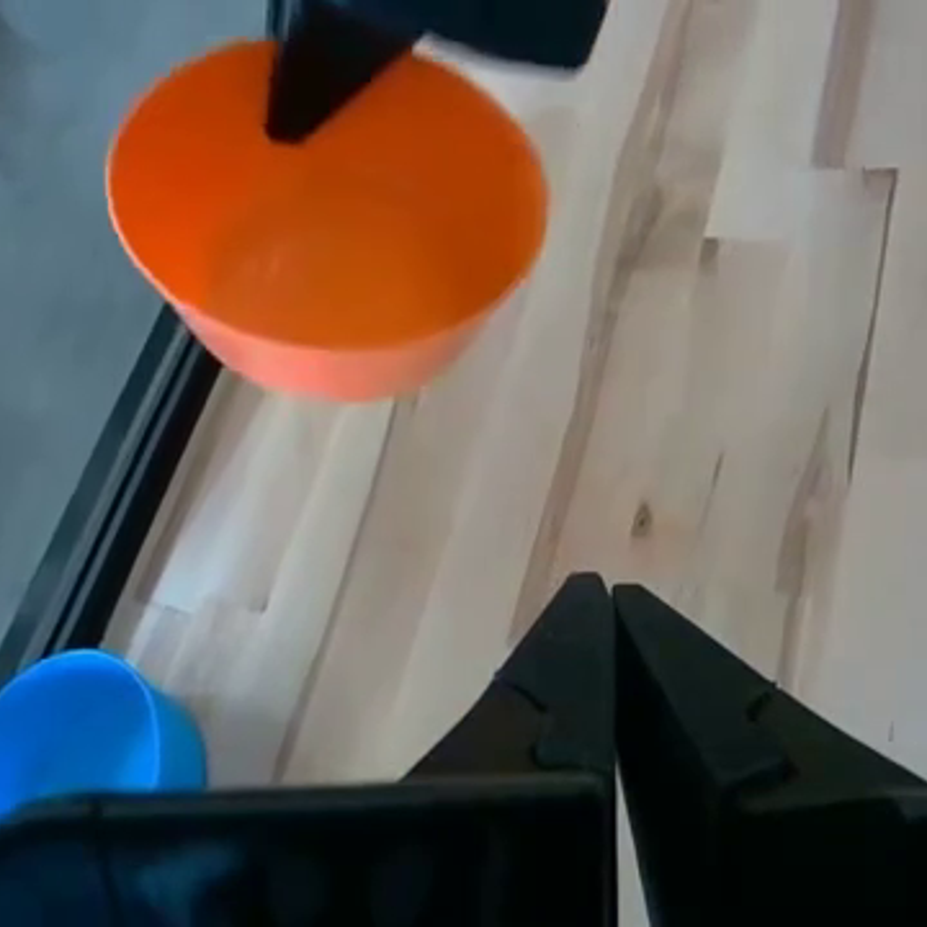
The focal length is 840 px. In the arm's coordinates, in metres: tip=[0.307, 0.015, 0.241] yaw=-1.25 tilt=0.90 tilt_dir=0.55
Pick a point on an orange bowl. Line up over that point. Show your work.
Orange bowl: pixel (333, 248)
Going straight down, the gripper lands at: (751, 833)
Error right in the image ≈ -0.105 m
Error up in the image ≈ 0.164 m
Image right, in the arm's axes = (cos(yaw), sin(yaw)) = (cos(-1.25), sin(-1.25)) = (0.315, -0.949)
Image up, in the arm's axes = (-sin(yaw), cos(yaw)) = (0.949, 0.315)
Move = error right × image right + error up × image up = -0.105 × (0.315, -0.949) + 0.164 × (0.949, 0.315) = (0.123, 0.151) m
Target = tip + move = (0.307, 0.015) + (0.123, 0.151) = (0.430, 0.166) m
Length of the move = √(0.123² + 0.151²) = 0.195 m
Lined up already (within 0.02 m)? 0.195 ≥ 0.02, so no
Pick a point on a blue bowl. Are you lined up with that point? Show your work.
Blue bowl: pixel (81, 732)
Going straight down, the gripper lands at: (751, 833)
Error right in the image ≈ -0.318 m
Error up in the image ≈ 0.054 m
Image right, in the arm's axes = (cos(yaw), sin(yaw)) = (cos(-1.25), sin(-1.25)) = (0.315, -0.949)
Image up, in the arm's axes = (-sin(yaw), cos(yaw)) = (0.949, 0.315)
Move = error right × image right + error up × image up = -0.318 × (0.315, -0.949) + 0.054 × (0.949, 0.315) = (-0.049, 0.319) m
Target = tip + move = (0.307, 0.015) + (-0.049, 0.319) = (0.258, 0.334) m
Length of the move = √((-0.049)² + 0.319²) = 0.323 m
Lined up (within 0.02 m)? 0.323 ≥ 0.02, so no
